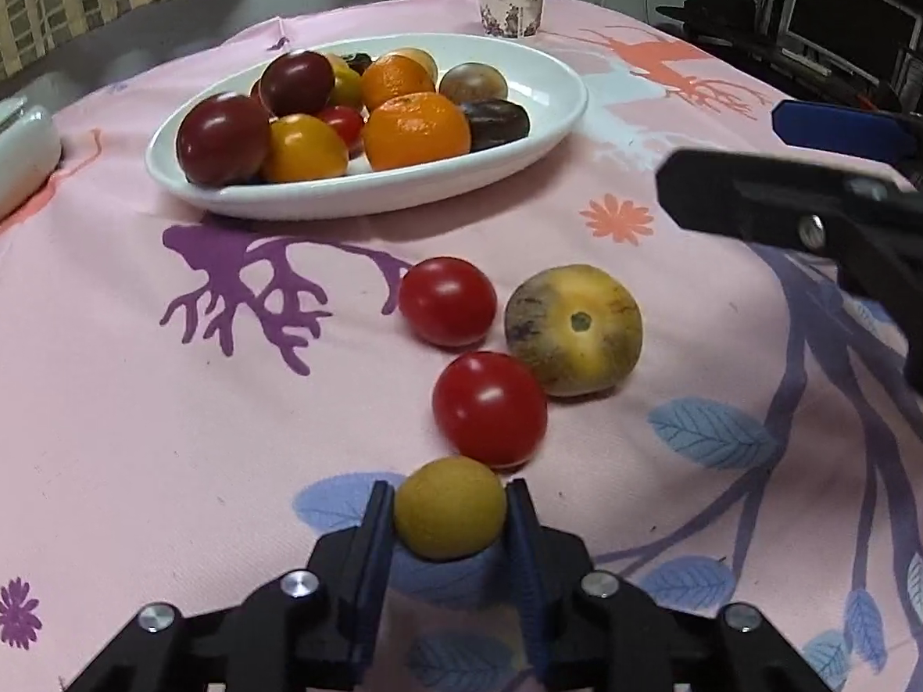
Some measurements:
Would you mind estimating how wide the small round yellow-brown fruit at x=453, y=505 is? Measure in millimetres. 27 mm
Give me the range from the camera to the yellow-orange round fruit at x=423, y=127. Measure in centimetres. 17.9 cm
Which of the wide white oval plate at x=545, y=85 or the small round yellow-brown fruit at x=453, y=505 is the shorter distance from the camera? the small round yellow-brown fruit
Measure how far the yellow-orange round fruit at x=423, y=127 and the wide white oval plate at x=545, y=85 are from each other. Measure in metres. 0.131 m
